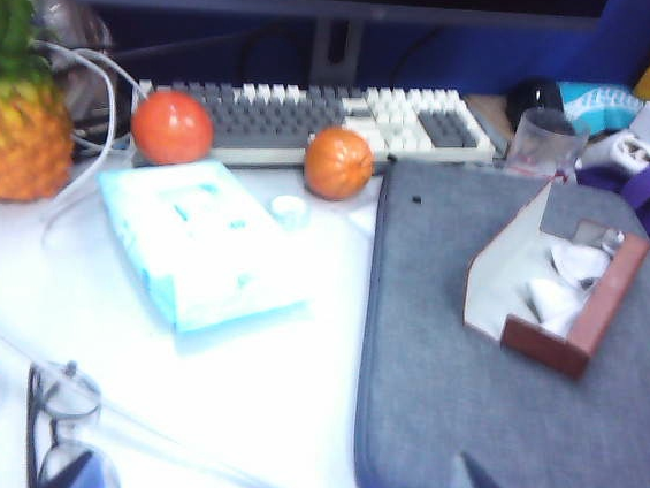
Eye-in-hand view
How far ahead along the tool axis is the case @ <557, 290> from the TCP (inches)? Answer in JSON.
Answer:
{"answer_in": 11.6}
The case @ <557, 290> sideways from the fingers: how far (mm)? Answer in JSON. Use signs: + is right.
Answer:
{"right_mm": 195}
